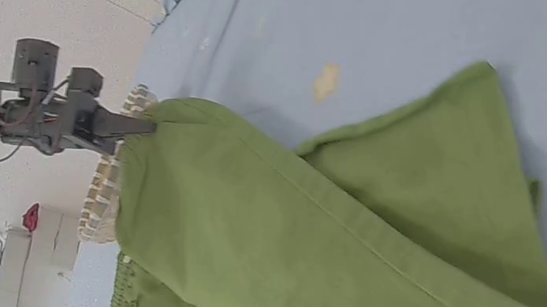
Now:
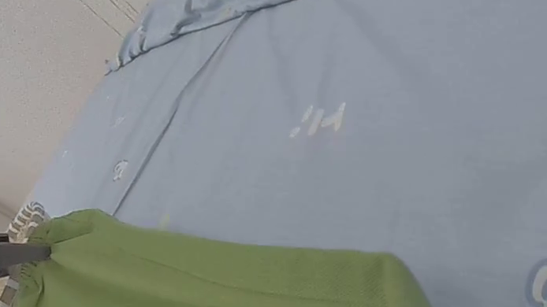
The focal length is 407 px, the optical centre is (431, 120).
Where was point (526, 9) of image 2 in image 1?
out of view
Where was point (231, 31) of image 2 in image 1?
out of view
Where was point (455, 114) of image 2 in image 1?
out of view
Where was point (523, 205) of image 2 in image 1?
out of view
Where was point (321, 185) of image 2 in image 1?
out of view
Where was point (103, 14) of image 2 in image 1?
[126, 4]
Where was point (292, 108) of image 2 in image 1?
out of view
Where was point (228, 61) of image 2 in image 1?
out of view
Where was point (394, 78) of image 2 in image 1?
out of view
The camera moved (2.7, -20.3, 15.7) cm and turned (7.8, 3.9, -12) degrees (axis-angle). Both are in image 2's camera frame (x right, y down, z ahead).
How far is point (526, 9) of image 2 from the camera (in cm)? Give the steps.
In image 1: out of view, so can't triangulate
Depth ≈ 26.5 cm
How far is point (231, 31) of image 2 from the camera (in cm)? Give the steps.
In image 1: out of view, so can't triangulate
Depth ≈ 55.7 cm
